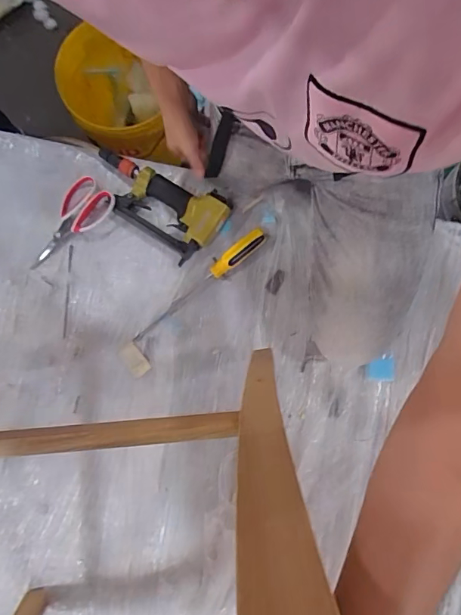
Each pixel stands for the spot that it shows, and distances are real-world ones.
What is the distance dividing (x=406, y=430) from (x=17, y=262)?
0.729 meters

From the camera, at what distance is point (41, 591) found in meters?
0.726

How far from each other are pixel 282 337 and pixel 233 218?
234mm

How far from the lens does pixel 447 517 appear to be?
0.846 feet

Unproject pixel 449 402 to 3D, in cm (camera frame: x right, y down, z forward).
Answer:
(14.1, 6.1, 28.8)

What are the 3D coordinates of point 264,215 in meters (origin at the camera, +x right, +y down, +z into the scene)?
(0.062, -0.165, 0.822)

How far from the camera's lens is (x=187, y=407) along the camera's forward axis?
765 mm

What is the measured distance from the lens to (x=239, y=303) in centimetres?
80.1

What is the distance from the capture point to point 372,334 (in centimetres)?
65.5

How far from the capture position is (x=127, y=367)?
30.73 inches

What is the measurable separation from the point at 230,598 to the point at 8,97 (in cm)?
161.3

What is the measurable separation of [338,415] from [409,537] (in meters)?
0.510

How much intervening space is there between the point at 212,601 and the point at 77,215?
68.8 cm

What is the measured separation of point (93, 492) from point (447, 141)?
28.89 inches

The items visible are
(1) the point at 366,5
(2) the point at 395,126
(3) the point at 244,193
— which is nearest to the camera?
(1) the point at 366,5

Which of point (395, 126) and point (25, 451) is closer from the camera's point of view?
point (395, 126)

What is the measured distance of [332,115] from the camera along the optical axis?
25.2 cm

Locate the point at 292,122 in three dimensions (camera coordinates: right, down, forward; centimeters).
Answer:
(4.0, -11.9, 29.4)

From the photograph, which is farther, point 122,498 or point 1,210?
point 1,210

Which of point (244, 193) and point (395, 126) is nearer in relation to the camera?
point (395, 126)

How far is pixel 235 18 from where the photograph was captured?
0.794 ft

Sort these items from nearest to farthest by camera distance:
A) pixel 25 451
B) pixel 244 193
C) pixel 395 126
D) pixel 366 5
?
pixel 366 5 < pixel 395 126 < pixel 25 451 < pixel 244 193

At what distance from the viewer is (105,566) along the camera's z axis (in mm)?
736
